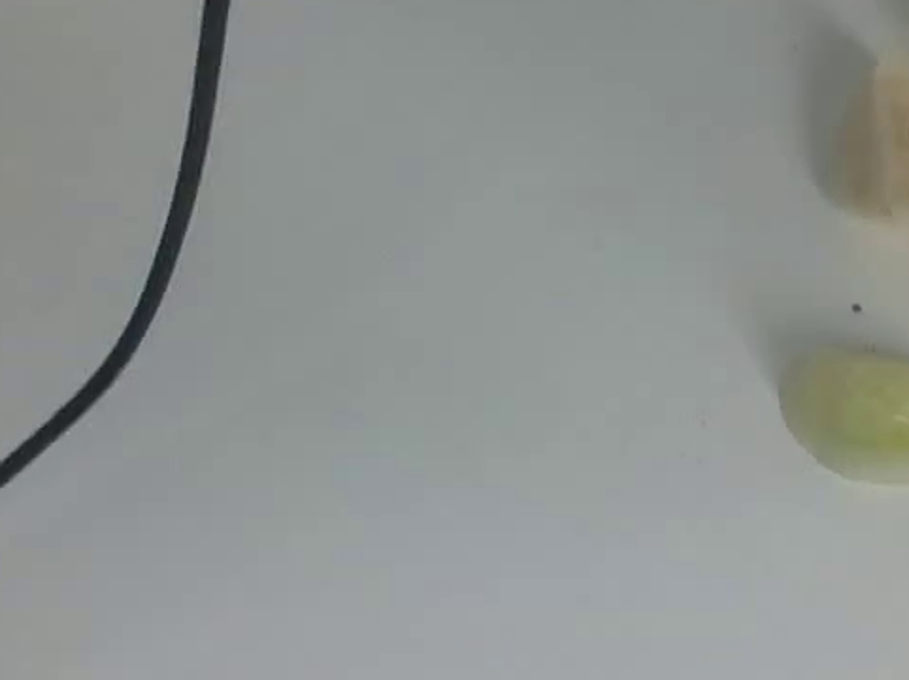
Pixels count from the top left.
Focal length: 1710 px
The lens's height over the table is 39 cm.
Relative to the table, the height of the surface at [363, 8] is 0 cm.
